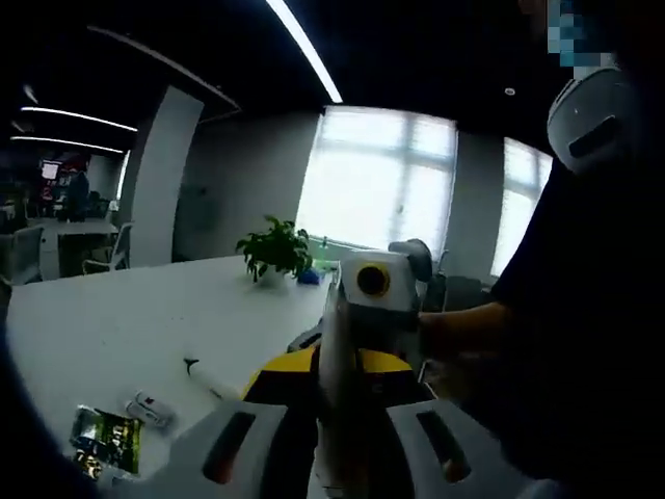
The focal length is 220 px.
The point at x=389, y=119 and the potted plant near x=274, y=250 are 2.3 metres apart.
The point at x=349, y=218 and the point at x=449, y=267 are 1.3 metres apart.
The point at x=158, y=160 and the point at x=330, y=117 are 2.4 metres apart.
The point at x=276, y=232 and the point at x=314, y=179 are 1.8 metres apart.
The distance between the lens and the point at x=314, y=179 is 2.7 metres.
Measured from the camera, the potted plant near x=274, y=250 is 1.0 metres away.
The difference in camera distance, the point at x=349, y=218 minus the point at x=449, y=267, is 0.3 metres.
